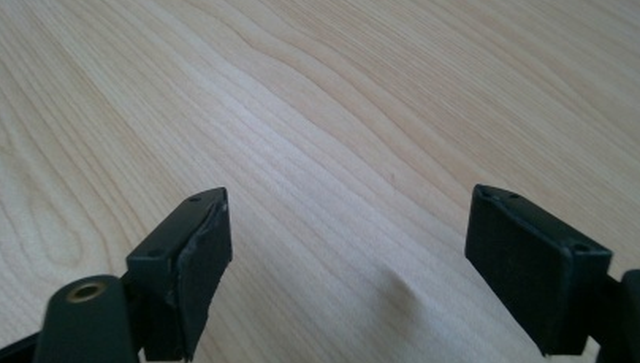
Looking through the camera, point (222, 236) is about 8.7 centimetres away.
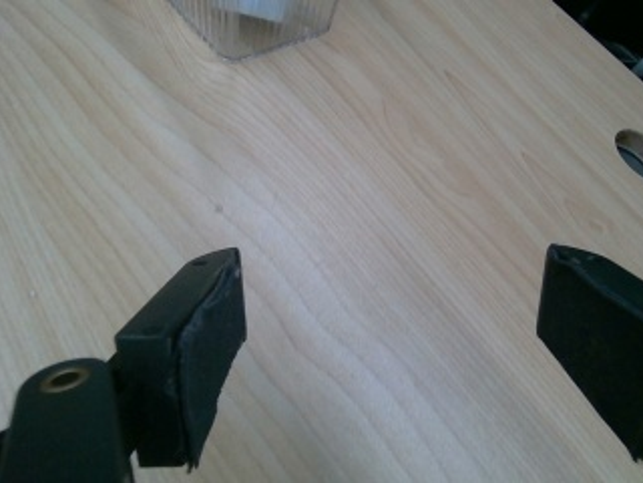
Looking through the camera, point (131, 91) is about 21.9 centimetres away.
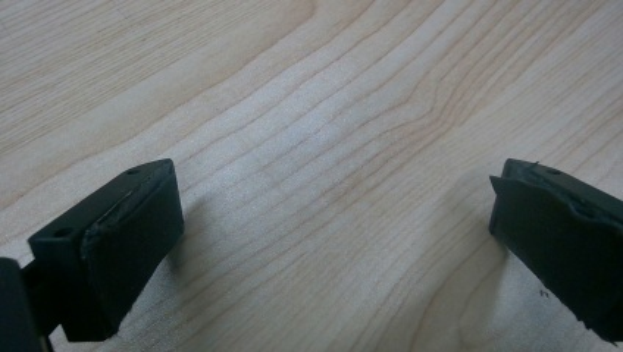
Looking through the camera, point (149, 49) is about 12.2 centimetres away.
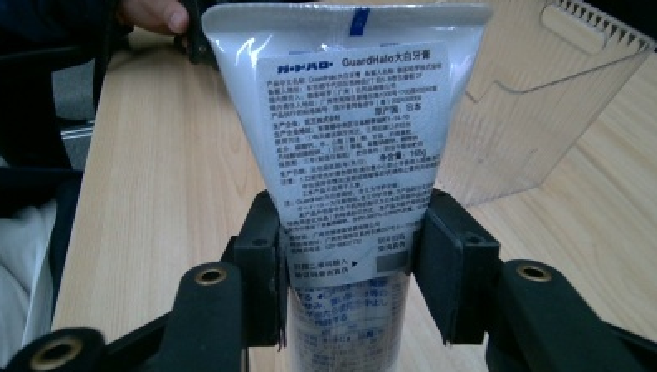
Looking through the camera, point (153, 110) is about 34.7 centimetres away.
